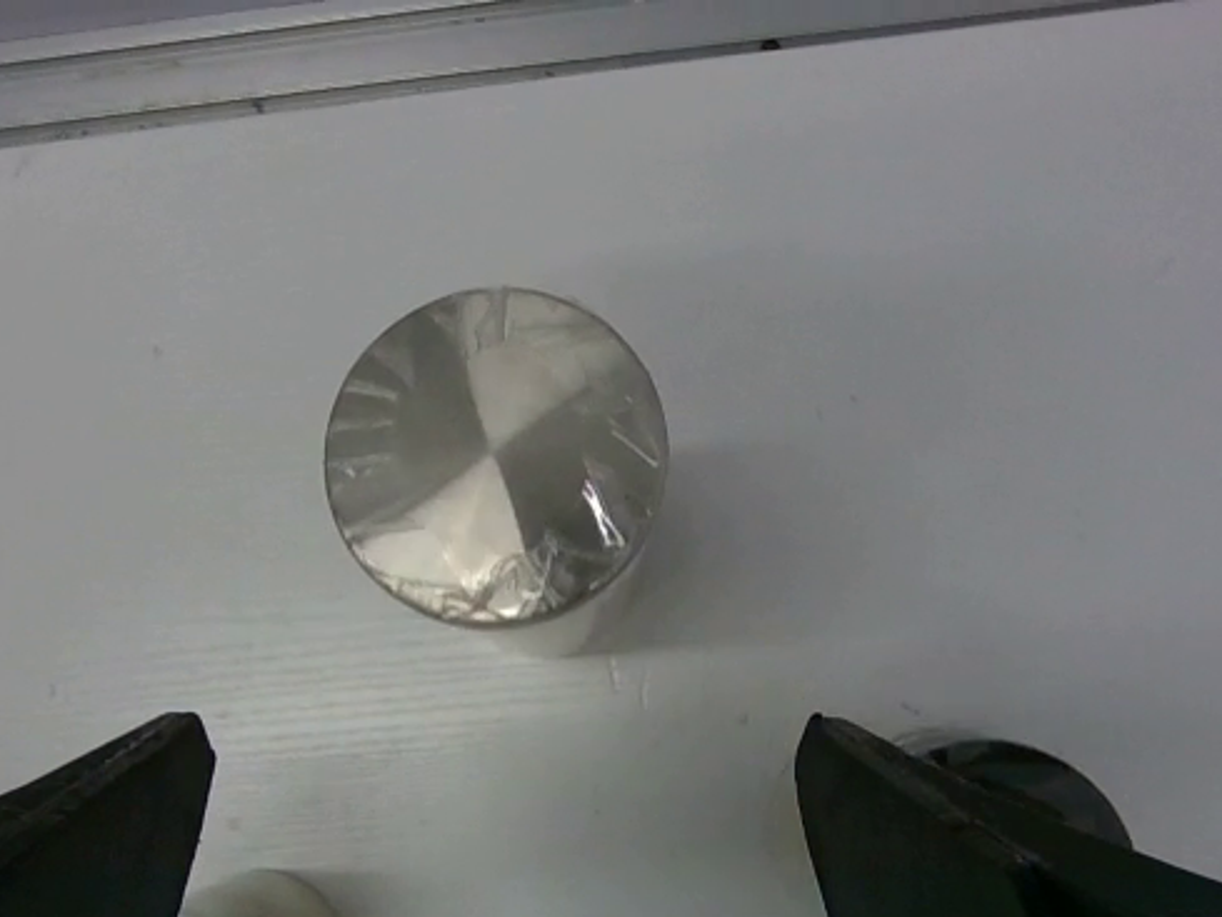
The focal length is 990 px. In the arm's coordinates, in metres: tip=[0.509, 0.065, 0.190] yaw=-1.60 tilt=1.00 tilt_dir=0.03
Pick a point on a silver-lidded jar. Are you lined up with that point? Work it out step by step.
Silver-lidded jar: pixel (496, 431)
Going straight down, the gripper lands at: (558, 734)
Error right in the picture ≈ -0.004 m
Error up in the picture ≈ 0.058 m
Picture right, in the arm's axes = (cos(yaw), sin(yaw)) = (cos(-1.60), sin(-1.60)) = (-0.029, -1.000)
Picture up, in the arm's axes = (-sin(yaw), cos(yaw)) = (1.000, -0.029)
Move = error right × picture right + error up × picture up = -0.004 × (-0.029, -1.000) + 0.058 × (1.000, -0.029) = (0.058, 0.002) m
New position = tip + move = (0.509, 0.065) + (0.058, 0.002) = (0.567, 0.067) m
Distance to move = √(0.058² + 0.002²) = 0.058 m
Lined up (within 0.02 m)? 0.058 ≥ 0.02, so no
